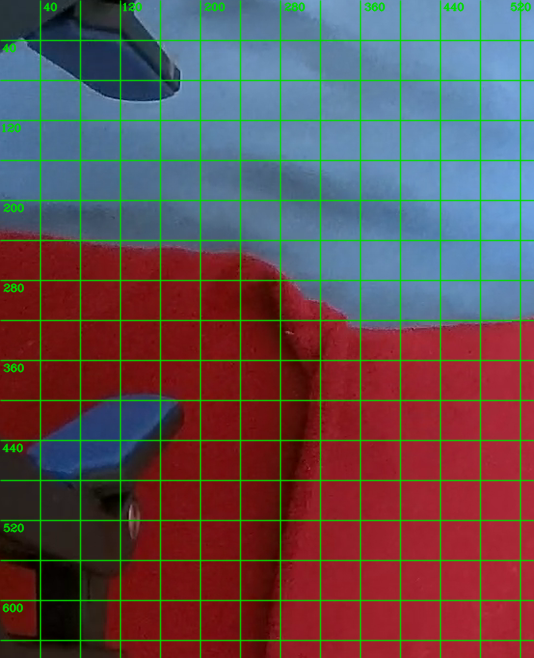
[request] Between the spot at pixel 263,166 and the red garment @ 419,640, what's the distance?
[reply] 16.1 cm
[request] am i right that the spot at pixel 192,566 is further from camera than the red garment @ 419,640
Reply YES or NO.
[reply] NO
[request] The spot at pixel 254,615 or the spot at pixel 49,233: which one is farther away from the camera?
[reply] the spot at pixel 254,615
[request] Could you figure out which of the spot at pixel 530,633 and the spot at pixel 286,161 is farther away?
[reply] the spot at pixel 530,633
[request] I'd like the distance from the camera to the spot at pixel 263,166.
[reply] 18.6 cm
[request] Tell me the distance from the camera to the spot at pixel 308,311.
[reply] 19.1 cm
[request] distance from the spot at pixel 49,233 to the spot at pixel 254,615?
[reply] 11.8 cm
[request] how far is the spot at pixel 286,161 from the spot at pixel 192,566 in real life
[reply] 11.1 cm
